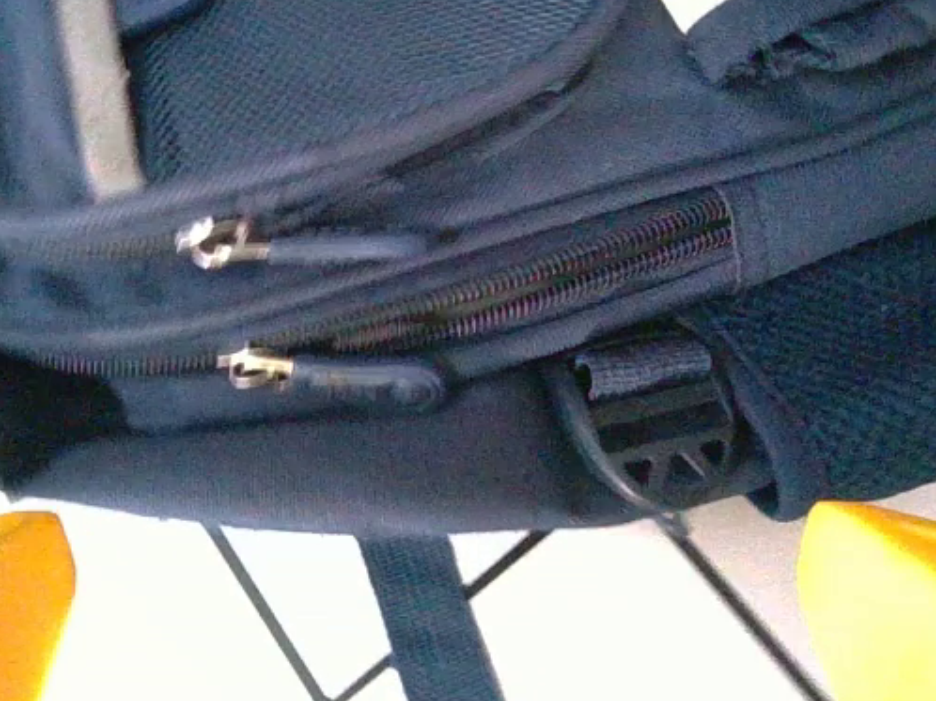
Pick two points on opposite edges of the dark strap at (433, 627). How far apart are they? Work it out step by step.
Actual size ≈ 2.3 cm
Endpoints: (389, 643), (473, 614)
Size in the image = √((473 − 389)² + (643 − 614)²) = 89 px
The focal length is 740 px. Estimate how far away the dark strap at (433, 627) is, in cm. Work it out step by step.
Distance from the camera = focal length × actual size ÷ size in the image = 740 × 2.3 ÷ 89 = 19.1 cm
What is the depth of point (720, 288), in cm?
15.6
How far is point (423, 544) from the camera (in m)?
0.200
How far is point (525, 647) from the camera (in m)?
0.191
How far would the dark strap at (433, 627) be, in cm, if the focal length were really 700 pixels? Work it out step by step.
Distance from the camera = focal length × actual size ÷ size in the image = 700 × 2.3 ÷ 89 = 18.1 cm
